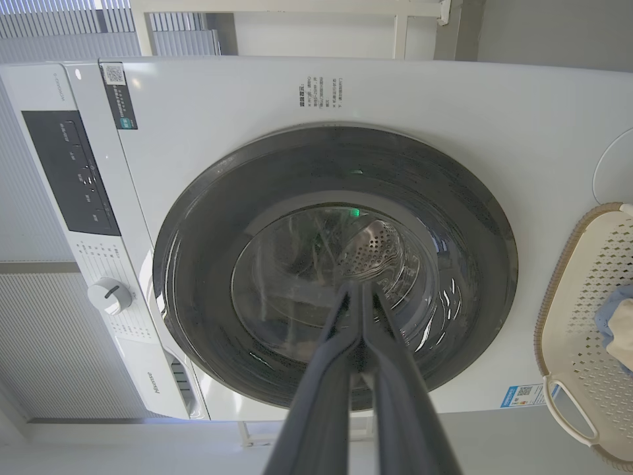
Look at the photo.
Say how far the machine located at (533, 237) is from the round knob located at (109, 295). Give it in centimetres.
approx 57.7 cm

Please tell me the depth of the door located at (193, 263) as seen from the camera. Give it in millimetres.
Maybe 404 mm.

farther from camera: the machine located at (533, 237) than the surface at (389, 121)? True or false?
true

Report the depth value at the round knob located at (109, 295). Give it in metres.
Somewhere near 0.464 m.

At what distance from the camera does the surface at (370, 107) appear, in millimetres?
The surface at (370, 107) sits about 339 mm away.

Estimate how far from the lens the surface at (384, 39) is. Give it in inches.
Somewhere near 41.3 in.

